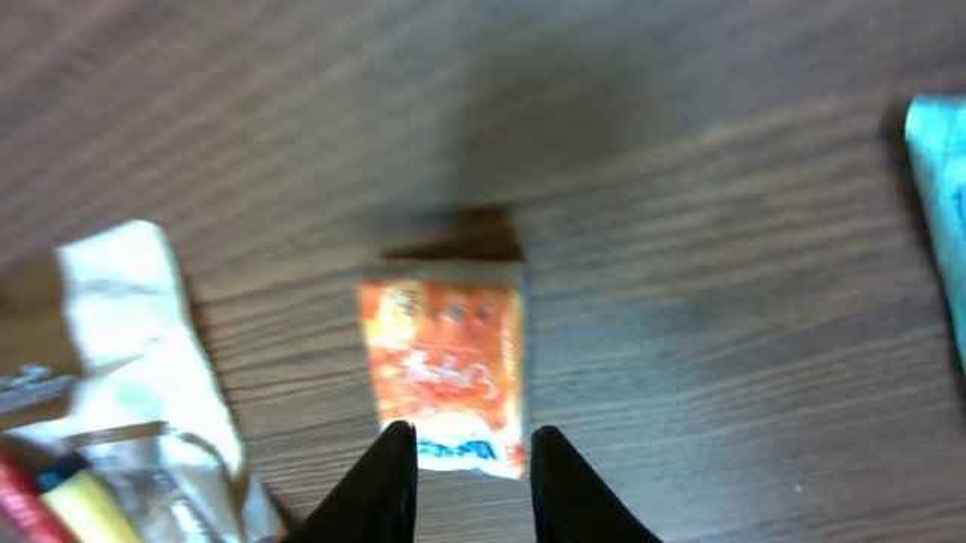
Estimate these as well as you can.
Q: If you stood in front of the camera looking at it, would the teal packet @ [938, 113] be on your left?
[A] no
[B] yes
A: B
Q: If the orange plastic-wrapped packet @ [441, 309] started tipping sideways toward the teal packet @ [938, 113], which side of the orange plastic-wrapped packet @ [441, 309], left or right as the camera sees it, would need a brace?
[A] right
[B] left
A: A
